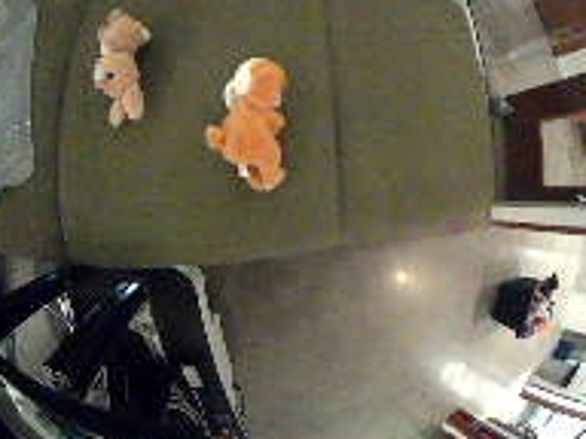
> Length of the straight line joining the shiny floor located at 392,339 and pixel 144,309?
About 1163 mm.
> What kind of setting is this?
Indoors, a room with shiny flooring
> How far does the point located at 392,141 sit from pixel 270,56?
About 314 mm.
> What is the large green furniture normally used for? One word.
Sitting
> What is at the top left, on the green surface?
It is a pale pinkish-beige stuffed toy.
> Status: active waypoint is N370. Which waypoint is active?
Waypoint N370
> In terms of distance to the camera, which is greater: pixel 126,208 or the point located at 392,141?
The point located at 392,141.
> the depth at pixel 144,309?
About 486 mm.
